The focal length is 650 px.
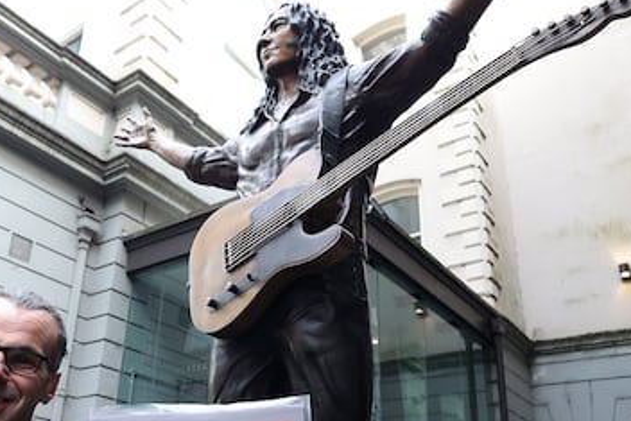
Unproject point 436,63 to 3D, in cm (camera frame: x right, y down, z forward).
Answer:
(40, -50, 240)

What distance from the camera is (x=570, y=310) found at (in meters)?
13.1

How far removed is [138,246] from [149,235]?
0.25 meters

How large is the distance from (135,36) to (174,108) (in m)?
1.42

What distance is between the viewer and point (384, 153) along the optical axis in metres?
2.19

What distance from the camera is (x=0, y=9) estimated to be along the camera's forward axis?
7.47m

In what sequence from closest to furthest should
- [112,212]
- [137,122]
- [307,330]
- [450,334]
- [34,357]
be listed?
1. [34,357]
2. [307,330]
3. [137,122]
4. [112,212]
5. [450,334]

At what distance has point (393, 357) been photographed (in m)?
8.28

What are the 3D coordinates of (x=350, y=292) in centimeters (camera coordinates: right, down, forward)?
(11, 28, 218)

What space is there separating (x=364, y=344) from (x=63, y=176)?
656 centimetres

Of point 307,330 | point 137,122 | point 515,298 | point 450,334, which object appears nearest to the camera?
point 307,330

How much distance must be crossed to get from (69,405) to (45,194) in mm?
2520

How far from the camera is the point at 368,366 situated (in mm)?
2158

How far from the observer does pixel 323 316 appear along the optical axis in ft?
6.88

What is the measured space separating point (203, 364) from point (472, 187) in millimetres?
7934

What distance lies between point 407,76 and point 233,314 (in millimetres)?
1045

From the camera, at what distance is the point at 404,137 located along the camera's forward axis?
2203 mm

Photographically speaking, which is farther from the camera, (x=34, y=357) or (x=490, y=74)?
(x=490, y=74)

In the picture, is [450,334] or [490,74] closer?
[490,74]

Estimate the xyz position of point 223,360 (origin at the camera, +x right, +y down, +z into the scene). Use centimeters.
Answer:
(-34, 54, 227)

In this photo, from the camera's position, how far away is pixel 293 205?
216 cm

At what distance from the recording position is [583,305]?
1299 cm

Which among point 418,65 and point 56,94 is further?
point 56,94
